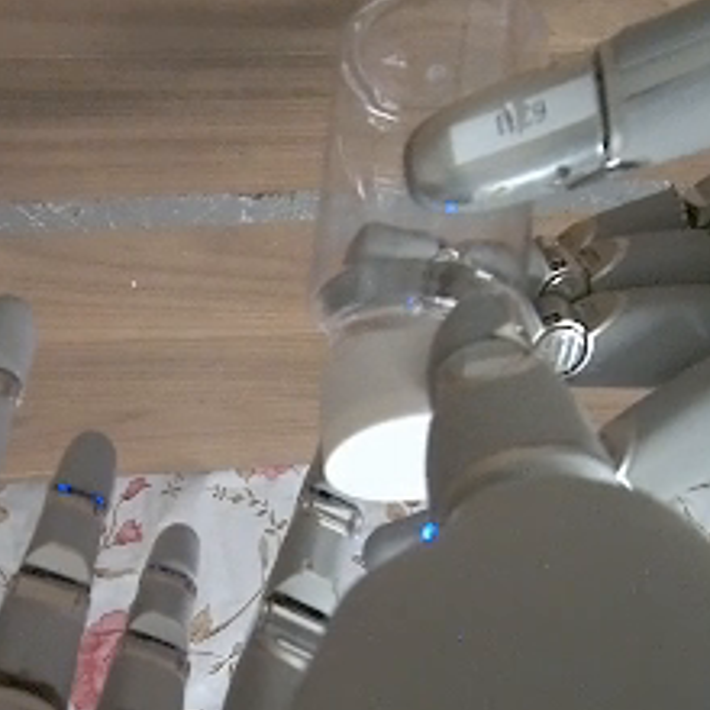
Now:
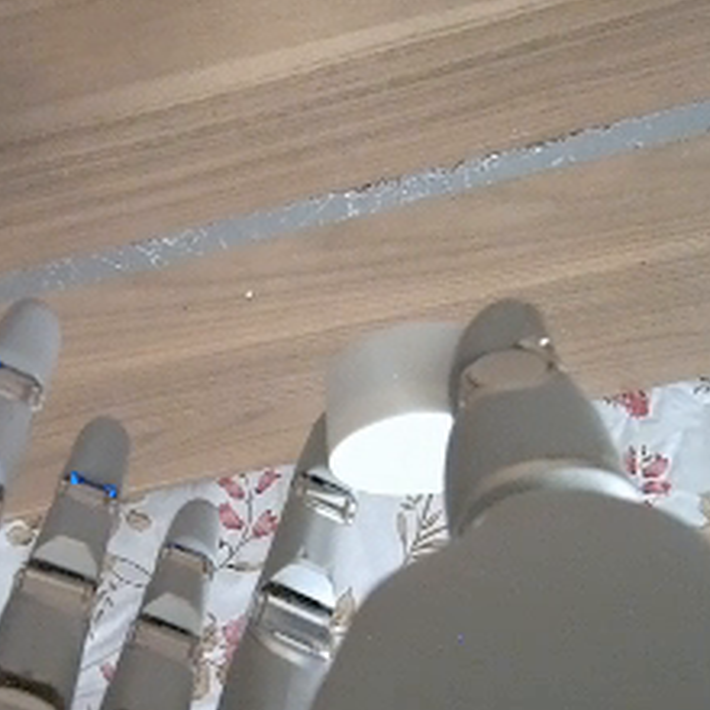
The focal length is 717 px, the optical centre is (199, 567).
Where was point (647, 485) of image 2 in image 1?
hidden
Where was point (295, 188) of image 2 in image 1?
[189, 181]
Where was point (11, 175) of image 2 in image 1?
out of view
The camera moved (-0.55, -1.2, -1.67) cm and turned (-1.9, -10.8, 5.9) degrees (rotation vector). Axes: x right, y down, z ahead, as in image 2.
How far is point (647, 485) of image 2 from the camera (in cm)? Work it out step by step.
In image 1: hidden, so can't triangulate
Depth ≈ 57.4 cm
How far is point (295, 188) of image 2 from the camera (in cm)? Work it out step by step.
In image 1: (189, 181)
Lens distortion: small, but non-square pixels can throw off triangulation
Depth ≈ 33.8 cm
